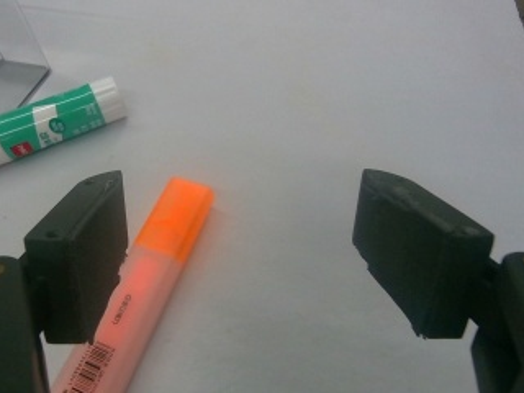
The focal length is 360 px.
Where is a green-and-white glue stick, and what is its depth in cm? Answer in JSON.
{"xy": [33, 123], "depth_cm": 19.3}
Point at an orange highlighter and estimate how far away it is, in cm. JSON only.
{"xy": [143, 277], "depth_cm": 14.7}
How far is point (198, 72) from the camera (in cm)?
24.5
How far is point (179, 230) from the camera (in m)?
0.159
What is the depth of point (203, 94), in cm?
23.1
